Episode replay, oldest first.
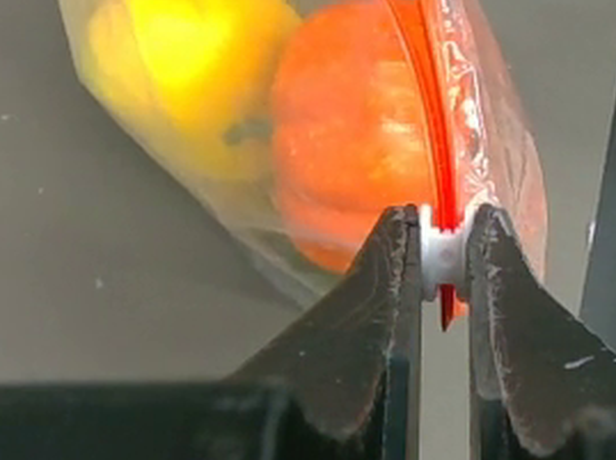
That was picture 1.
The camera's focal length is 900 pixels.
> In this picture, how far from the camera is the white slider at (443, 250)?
About 13.5 centimeters from the camera.
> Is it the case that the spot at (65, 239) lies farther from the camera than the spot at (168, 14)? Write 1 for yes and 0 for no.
1
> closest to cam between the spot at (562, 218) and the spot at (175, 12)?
I'd say the spot at (175, 12).
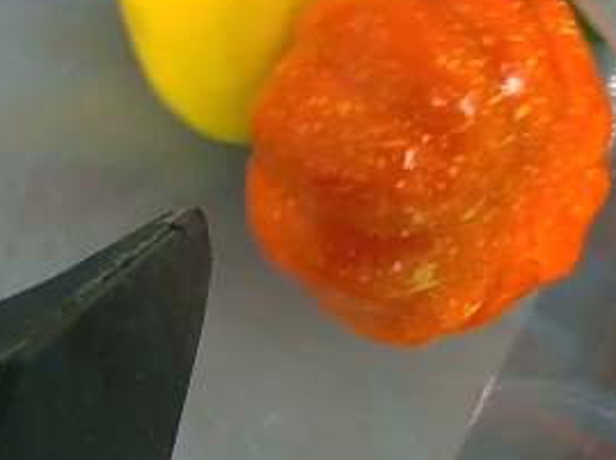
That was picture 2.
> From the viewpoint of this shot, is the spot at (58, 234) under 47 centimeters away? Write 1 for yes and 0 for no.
1
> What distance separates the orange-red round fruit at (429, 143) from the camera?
Its depth is about 16.4 centimeters.
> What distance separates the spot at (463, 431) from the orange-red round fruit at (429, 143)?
It comes to 10.8 centimeters.
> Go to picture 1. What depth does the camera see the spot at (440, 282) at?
13.6 centimeters from the camera.
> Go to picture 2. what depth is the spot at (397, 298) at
Estimated at 17.4 centimeters.
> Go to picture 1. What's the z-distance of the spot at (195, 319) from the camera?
Maybe 37.0 centimeters.
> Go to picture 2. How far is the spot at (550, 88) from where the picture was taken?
About 17.5 centimeters from the camera.
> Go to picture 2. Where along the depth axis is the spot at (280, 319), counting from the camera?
The spot at (280, 319) sits about 23.8 centimeters away.
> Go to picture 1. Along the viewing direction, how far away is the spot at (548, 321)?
I'd say 9.5 centimeters.
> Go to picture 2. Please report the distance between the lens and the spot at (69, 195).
I'd estimate 23.4 centimeters.
